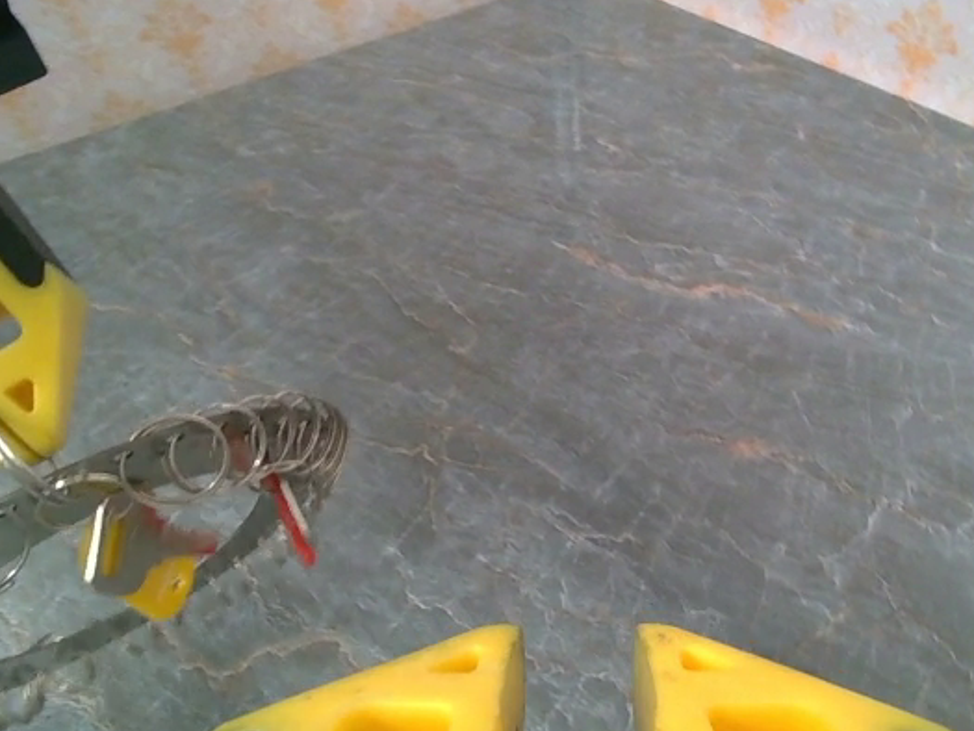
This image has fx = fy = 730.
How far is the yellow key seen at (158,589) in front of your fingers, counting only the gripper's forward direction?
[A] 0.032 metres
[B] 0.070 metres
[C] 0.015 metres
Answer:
B
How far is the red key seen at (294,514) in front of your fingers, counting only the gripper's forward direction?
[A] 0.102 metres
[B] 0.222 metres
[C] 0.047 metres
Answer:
A
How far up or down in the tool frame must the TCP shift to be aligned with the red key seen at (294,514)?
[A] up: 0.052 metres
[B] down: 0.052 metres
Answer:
B
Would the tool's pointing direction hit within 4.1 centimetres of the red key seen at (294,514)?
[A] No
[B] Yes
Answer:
A
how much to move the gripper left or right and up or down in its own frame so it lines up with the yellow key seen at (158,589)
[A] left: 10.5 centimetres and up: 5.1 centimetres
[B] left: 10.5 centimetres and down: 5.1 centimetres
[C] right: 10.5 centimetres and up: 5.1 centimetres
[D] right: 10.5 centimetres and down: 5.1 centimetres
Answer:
B
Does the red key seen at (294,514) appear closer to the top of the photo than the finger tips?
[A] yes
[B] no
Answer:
A
